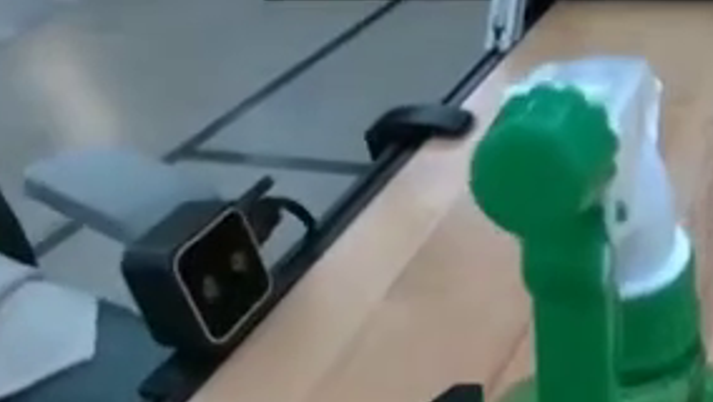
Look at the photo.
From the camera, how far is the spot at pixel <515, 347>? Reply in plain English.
The depth is 305 millimetres.
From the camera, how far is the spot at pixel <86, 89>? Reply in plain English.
The depth is 3307 millimetres.
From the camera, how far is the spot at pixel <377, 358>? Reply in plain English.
The depth is 320 millimetres.
